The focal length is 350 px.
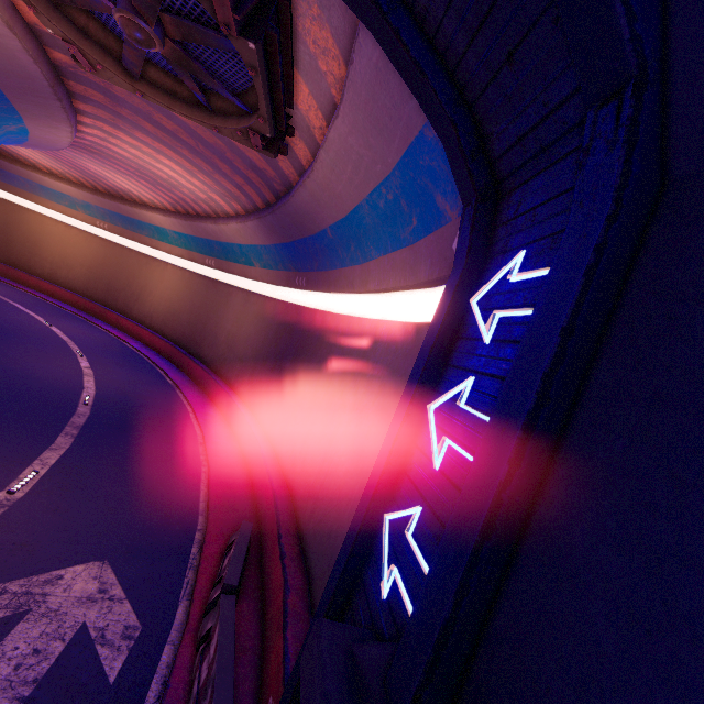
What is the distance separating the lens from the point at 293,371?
52.9ft

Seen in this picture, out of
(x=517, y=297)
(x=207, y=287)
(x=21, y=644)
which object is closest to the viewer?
(x=517, y=297)

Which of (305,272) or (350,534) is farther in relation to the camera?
(305,272)

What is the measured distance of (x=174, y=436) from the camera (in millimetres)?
15992

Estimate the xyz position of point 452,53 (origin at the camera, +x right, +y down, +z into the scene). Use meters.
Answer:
(1.14, -3.39, 3.99)

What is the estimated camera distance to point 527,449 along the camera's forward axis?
236 cm

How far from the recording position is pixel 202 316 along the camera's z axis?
1118 inches

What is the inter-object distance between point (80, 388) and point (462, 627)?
20251 mm

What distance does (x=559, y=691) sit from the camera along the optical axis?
5.90ft

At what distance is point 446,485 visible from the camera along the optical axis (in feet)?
11.1

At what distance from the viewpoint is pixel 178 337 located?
29906mm

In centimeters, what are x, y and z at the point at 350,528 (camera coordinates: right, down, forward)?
(-2, 240, 479)

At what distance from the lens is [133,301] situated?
111 ft

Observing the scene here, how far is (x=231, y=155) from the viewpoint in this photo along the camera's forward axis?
1392 centimetres

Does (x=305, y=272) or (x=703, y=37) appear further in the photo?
(x=305, y=272)

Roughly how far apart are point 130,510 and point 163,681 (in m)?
5.10

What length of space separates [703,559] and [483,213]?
392 cm

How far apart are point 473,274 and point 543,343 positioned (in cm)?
219

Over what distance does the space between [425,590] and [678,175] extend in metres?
3.36

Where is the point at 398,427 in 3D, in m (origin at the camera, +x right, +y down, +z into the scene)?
(0.60, 0.96, 4.48)

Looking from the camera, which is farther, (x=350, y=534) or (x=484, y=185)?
(x=350, y=534)

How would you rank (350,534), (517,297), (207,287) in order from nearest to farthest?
1. (517,297)
2. (350,534)
3. (207,287)

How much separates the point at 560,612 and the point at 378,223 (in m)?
8.74
